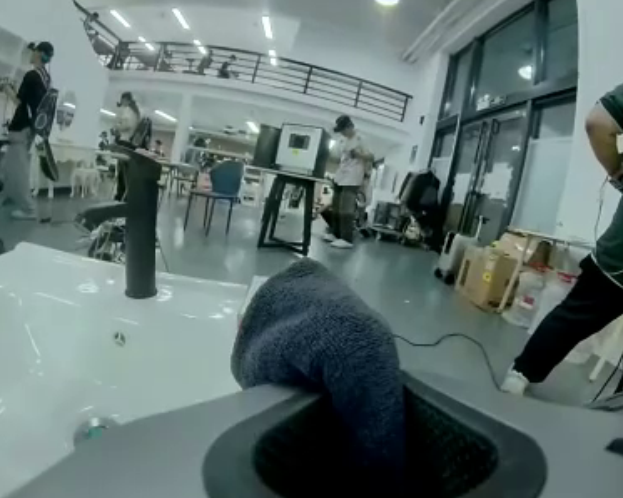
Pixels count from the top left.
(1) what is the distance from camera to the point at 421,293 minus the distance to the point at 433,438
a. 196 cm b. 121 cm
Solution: a
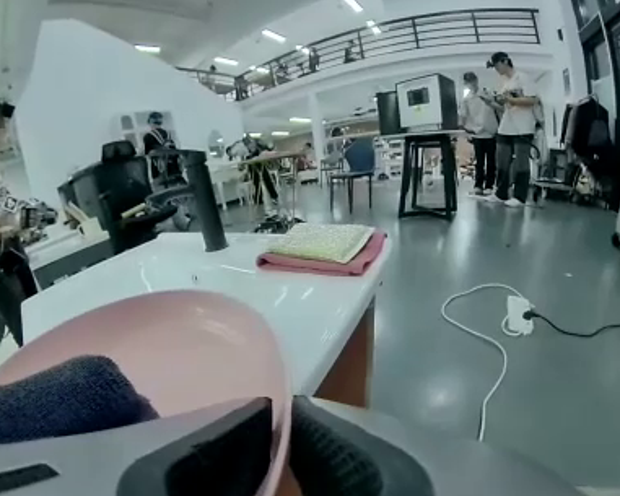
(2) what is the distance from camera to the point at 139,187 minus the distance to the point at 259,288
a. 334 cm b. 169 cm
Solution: b
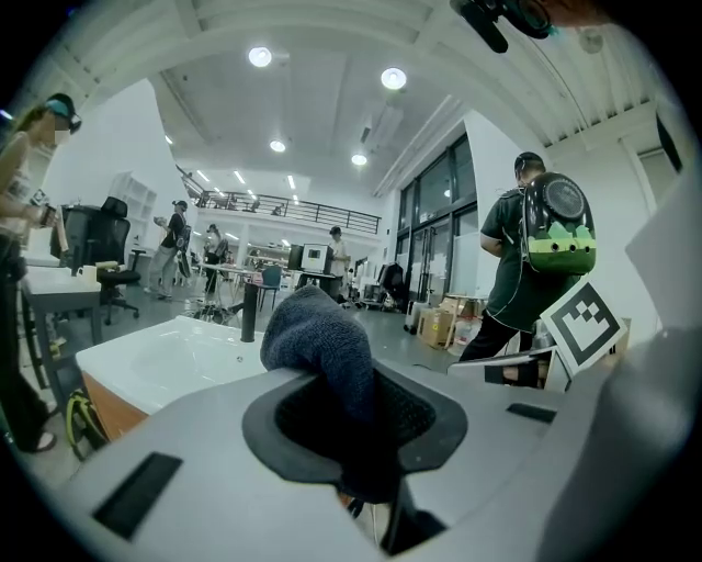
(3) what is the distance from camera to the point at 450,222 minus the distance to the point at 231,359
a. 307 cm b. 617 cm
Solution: a
